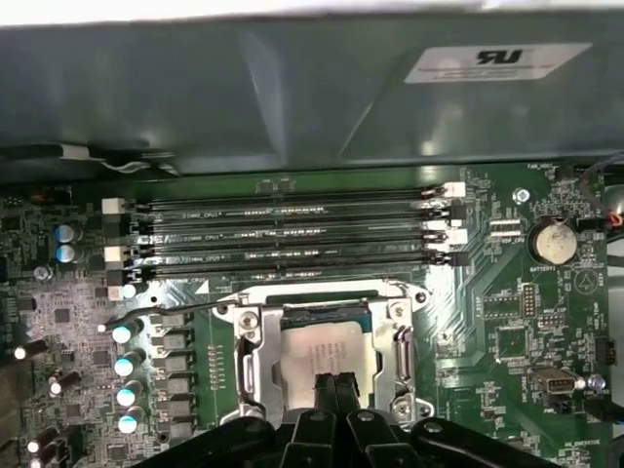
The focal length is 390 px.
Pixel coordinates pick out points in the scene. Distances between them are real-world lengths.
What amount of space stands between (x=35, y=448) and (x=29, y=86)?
0.17m

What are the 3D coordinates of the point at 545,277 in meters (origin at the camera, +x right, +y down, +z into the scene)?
(0.117, 0.019, 0.191)

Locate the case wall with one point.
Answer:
(292, 87)

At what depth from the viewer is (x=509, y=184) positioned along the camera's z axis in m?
0.19

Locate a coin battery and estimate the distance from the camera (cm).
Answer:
[554, 242], 18.5 cm

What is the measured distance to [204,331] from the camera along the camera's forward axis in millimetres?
184

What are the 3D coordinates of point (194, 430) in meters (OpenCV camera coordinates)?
(-0.056, 0.092, 0.183)

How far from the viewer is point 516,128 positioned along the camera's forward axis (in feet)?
0.42

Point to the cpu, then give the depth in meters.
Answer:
[315, 352], 0.177 meters

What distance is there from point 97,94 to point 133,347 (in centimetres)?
13.2

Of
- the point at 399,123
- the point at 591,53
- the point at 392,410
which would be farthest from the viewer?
the point at 392,410

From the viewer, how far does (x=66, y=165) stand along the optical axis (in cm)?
15.0

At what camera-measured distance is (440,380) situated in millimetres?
190

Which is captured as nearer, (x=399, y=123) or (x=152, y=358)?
(x=399, y=123)

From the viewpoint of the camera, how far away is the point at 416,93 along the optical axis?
0.299 feet

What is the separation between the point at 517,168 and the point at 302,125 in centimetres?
12.8

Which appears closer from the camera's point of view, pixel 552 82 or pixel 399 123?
pixel 552 82

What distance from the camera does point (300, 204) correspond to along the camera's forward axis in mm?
183

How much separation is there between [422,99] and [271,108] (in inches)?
1.51

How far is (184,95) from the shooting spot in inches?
3.52
